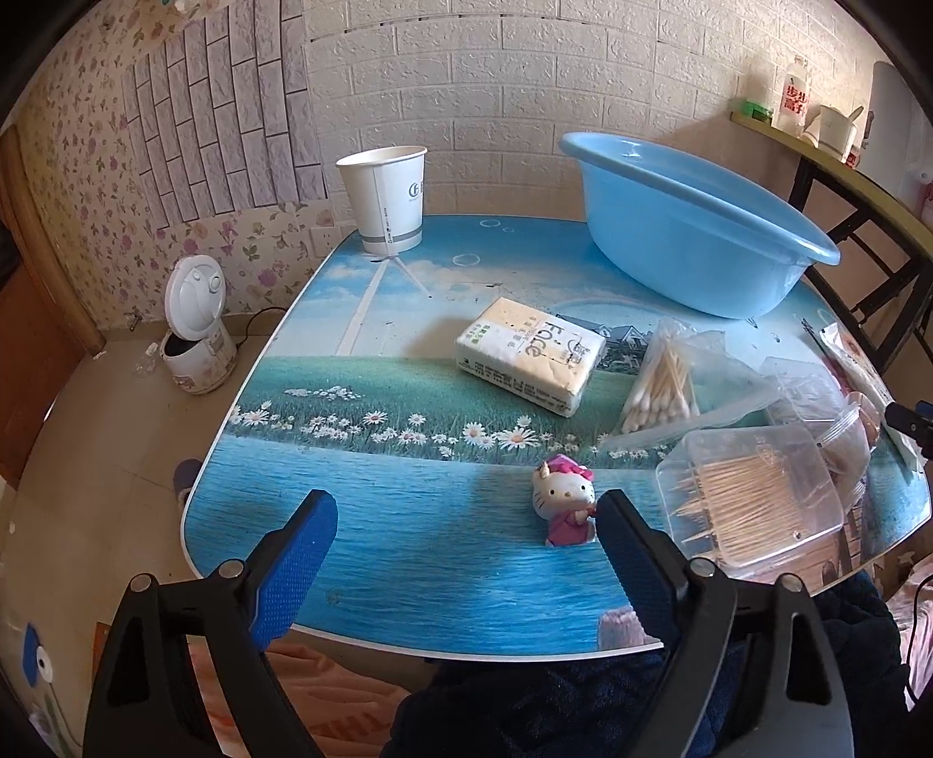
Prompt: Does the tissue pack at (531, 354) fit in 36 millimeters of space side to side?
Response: No.

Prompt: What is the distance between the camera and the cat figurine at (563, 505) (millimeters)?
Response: 121 millimeters.

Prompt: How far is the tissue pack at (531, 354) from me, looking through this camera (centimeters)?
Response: 16.4 centimeters.

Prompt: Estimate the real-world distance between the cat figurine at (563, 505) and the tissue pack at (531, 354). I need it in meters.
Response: 0.072 meters.

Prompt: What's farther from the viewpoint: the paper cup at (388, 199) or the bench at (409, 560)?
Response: The paper cup.

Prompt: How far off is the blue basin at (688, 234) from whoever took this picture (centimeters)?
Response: 17.4 centimeters.

